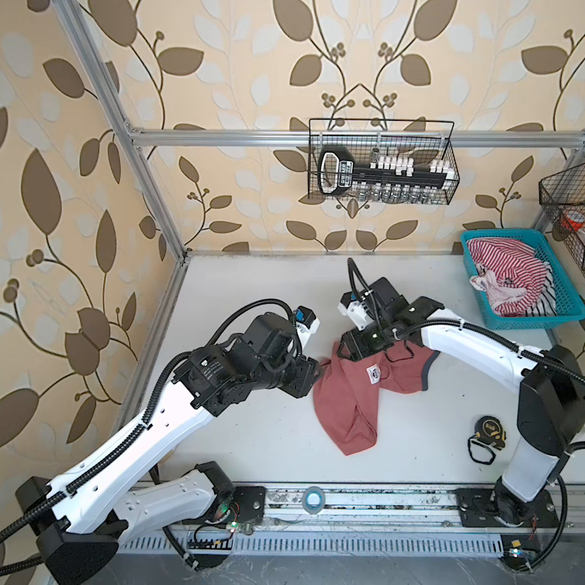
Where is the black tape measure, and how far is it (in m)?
(478, 440), 0.835 m
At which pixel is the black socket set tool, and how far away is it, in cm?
(382, 179), 86.3 cm
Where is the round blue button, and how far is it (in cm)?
(313, 499), 76.5 cm
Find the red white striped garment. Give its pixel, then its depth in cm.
(516, 265), 106.5 cm
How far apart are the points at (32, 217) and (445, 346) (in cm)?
77.2
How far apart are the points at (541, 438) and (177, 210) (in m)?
1.10
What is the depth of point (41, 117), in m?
0.68
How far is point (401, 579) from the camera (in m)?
0.68
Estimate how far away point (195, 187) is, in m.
1.07
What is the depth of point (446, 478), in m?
0.79
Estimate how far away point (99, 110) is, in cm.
86.1
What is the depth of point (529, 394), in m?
0.46
